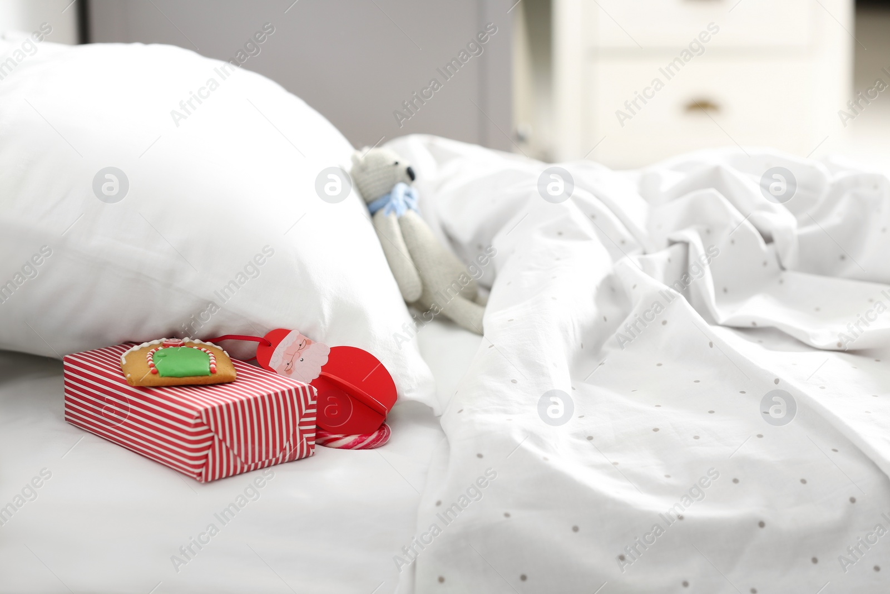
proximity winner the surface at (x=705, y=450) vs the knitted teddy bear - the surface at (x=705, y=450)
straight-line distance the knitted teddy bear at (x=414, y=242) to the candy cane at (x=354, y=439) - 329mm
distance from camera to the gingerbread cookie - 703mm
